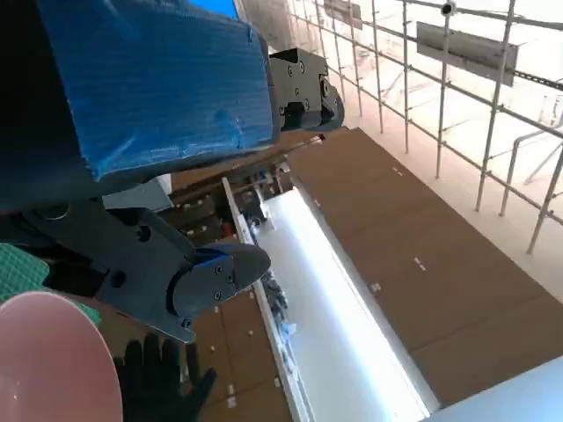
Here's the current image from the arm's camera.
<question>How far does the camera sit from pixel (x=180, y=178)? (in m) Digits only.</question>
<answer>3.78</answer>
<question>More than 0.92 meters between the camera and pixel (x=412, y=375)? Yes or no?</question>
<answer>yes</answer>
<question>Estimate, in the real 3D scene, the distance from pixel (x=391, y=356) to pixel (x=257, y=342). (in m) Digits only.</question>
<answer>0.81</answer>
<question>Pixel (x=257, y=342): less than 5 meters from camera? Yes or no?</question>
<answer>yes</answer>
<question>Depth estimate for pixel (x=537, y=24), please. (in m) Digits only.</question>
<answer>2.13</answer>
